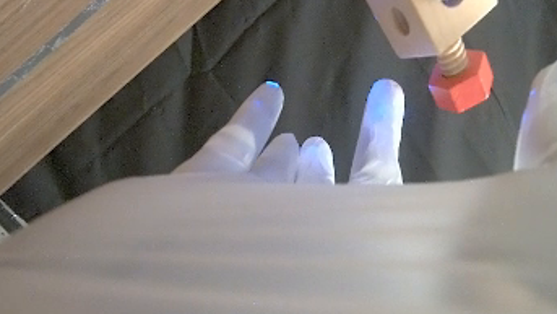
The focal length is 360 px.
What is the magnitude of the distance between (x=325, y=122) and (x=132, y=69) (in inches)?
11.72

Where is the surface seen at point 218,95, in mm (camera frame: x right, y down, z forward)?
(-92, -94, 608)

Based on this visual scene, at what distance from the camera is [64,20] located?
324 mm

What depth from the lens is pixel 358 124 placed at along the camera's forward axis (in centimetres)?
61.5

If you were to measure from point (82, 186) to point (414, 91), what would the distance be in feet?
1.87

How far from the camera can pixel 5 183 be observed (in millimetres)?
587

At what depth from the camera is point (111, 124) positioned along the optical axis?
61.9 centimetres

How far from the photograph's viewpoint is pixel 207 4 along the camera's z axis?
540 millimetres

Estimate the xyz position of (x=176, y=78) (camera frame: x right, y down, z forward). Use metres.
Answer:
(-0.156, -0.115, 0.604)

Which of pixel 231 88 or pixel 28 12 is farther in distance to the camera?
pixel 231 88

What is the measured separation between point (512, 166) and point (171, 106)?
24.68 inches

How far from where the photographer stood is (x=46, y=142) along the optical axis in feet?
1.86

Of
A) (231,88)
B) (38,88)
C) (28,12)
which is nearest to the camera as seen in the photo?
(28,12)

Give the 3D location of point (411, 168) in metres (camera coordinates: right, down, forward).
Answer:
(0.247, 0.019, 0.632)

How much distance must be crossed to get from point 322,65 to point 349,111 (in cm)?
8.6

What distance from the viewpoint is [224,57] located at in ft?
1.96

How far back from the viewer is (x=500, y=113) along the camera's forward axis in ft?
2.02

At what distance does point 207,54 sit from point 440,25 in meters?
0.52

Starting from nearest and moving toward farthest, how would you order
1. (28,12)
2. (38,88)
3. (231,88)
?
(28,12)
(38,88)
(231,88)

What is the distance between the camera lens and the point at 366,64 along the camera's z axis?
59.6 centimetres

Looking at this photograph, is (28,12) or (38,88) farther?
(38,88)

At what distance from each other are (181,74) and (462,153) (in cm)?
50.7
